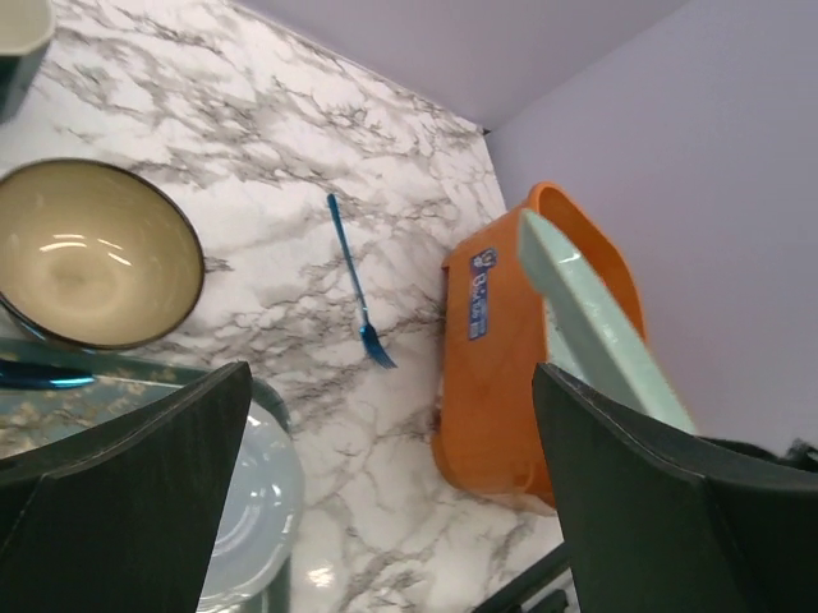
If this picture were projected onto a translucent screen, which side would the brown bowl seen at (104, 261) be on for someone watching from behind it: right or left?
right
With the camera held level facing south, which way from centre lies the dark green mug seen at (27, 28), east or west?
east
Drag the dark green mug seen at (27, 28) horizontally toward the nearest side edge of the frame. Which of its sides is at the back, right or left?
right
Were the photo reflected across its horizontal midline, where would the brown bowl seen at (104, 261) end up, left or right?
left
If the arm reached for the image centre instead of the glazed mint rectangular dish seen at (35, 418), which way would it need to shift to reach the glazed mint rectangular dish seen at (35, 418), right or left?
left
